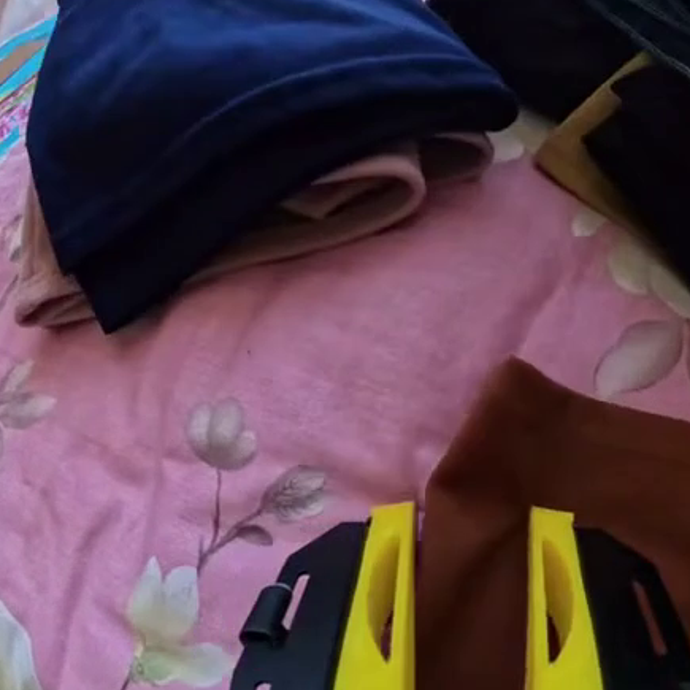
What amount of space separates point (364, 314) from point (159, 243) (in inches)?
4.46

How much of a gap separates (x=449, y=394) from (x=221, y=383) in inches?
4.20

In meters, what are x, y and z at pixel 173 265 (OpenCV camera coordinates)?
(-0.089, -0.044, 0.236)

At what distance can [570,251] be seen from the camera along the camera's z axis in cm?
21.8

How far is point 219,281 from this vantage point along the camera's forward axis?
247 mm

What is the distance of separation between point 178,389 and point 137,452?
0.04 meters

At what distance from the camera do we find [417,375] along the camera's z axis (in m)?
0.20

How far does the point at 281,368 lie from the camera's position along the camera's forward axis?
211mm

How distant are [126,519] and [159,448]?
0.04 m

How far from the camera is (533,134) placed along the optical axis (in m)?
0.27

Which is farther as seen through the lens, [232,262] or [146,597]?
[232,262]

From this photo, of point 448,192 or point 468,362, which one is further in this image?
point 448,192

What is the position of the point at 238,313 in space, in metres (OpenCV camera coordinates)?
(-0.053, -0.017, 0.233)

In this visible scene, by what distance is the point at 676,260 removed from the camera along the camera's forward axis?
0.20 meters

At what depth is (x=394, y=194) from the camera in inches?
9.08

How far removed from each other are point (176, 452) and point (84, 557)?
0.242 feet

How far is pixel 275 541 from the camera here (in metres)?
0.17

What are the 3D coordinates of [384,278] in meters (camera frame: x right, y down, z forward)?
(0.018, -0.032, 0.223)

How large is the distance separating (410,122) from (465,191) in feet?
0.19

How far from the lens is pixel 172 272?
0.781ft
